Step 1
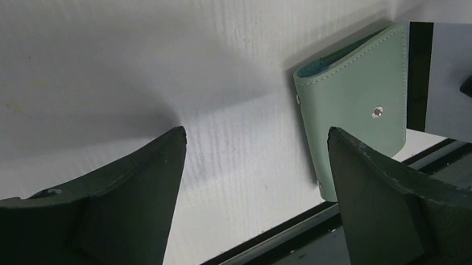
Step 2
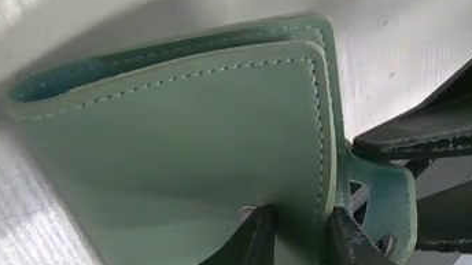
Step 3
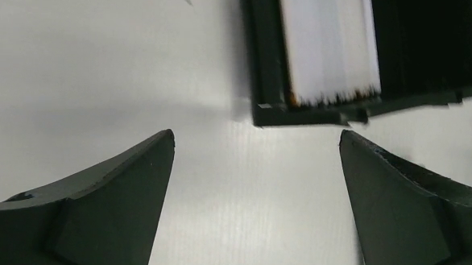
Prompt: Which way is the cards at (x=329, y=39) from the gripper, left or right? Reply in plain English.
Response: Right for the cards at (x=329, y=39).

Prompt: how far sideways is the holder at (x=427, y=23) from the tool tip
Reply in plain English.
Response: Maybe 5.6 inches right.

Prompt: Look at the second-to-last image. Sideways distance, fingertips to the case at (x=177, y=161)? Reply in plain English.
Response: I'd say 1.1 inches left.

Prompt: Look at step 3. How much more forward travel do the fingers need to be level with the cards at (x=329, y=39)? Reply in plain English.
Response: 3.3 inches from the fingertips.

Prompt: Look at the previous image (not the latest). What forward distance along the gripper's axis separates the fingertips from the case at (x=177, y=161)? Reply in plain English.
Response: 0.2 inches from the fingertips.

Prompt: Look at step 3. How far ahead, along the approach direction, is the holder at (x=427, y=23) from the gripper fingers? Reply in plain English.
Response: 5.1 inches from the fingertips.

